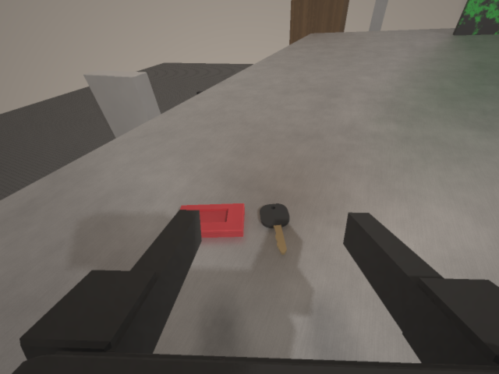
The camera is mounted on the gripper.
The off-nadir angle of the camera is 50 deg.
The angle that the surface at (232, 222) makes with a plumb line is 90 deg.
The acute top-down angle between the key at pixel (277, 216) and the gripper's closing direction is 84 deg.
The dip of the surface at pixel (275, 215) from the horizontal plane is 0 deg.
